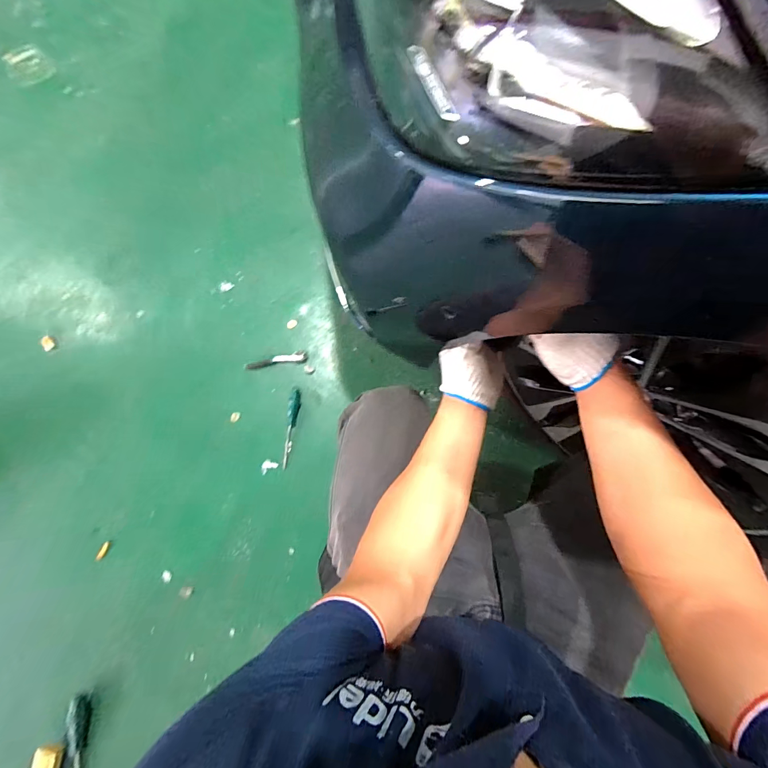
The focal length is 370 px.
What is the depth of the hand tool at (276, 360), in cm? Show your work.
Opposite edges: (245, 365), (308, 356)
Actual size across the view ≈ 15.0 cm
Apparent size = √((308 − 245)² + (365 − 356)²) = 64 px
Distance = focal length × actual size ÷ apparent size = 370 × 15.0 ÷ 64 = 86.7 cm
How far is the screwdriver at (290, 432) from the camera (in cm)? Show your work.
Opposite edges: (296, 388), (286, 468)
Actual size across the view ≈ 18.6 cm
Apparent size = √((296 − 286)² + (468 − 388)²) = 81 px
Distance = focal length × actual size ÷ apparent size = 370 × 18.6 ÷ 81 = 85.0 cm
